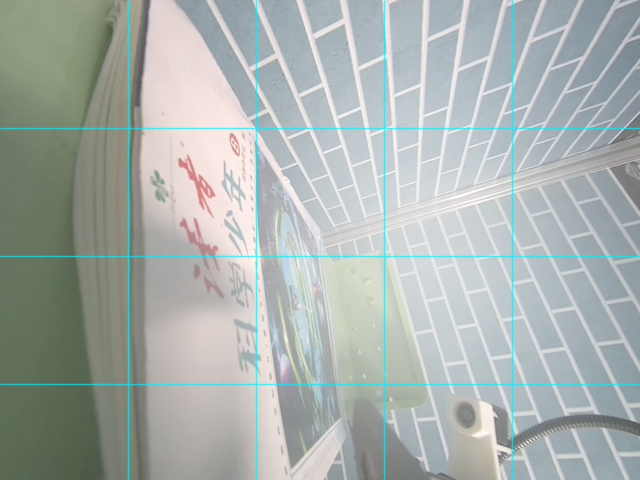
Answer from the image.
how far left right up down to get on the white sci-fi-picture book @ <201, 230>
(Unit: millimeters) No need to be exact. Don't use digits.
left twenty-six millimetres; up forty-nine millimetres
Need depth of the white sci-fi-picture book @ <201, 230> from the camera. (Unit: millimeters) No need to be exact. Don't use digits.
ninety-five millimetres
